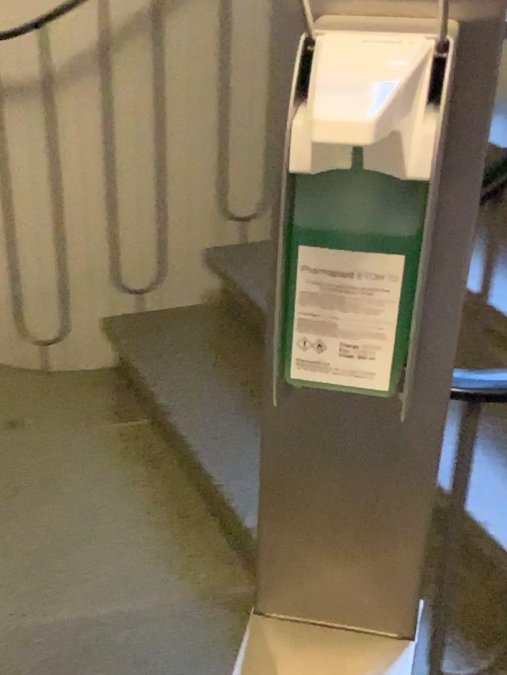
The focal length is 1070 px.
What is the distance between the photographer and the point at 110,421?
9.12ft

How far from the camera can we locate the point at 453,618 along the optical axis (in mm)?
1892

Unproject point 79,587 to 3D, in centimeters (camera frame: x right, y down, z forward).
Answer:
(-36, 52, 217)

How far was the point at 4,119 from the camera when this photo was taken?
9.94 ft

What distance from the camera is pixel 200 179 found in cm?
324

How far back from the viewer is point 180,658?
2000mm

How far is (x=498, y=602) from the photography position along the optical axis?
1850mm

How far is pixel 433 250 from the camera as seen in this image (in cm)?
70

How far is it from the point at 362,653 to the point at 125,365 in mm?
2049

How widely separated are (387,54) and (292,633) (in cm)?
45

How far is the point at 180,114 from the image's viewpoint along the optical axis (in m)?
3.16

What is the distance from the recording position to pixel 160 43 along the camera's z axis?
10.0 ft

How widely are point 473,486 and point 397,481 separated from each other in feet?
3.25

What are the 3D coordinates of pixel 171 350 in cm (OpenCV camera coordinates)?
(-22, 4, 283)

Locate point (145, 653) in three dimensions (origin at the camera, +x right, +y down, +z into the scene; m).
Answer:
(-0.21, 0.61, 2.00)
